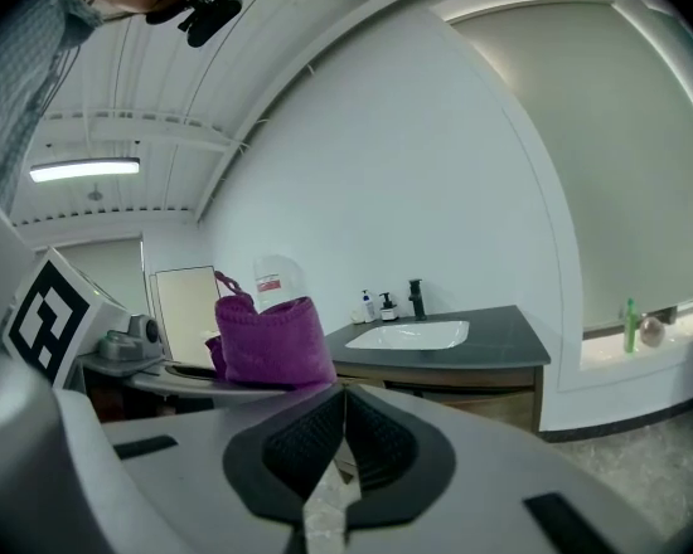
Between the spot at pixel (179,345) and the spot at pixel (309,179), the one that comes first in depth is the spot at pixel (309,179).
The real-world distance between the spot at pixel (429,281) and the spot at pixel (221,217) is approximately 2.6m.
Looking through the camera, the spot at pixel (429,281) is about 0.8m away.
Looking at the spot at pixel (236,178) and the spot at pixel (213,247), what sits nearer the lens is the spot at pixel (236,178).
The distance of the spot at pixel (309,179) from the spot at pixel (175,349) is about 2.7m.
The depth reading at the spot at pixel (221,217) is 2.2m.
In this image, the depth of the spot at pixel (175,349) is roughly 1.9m.
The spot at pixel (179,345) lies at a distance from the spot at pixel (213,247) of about 1.5m.
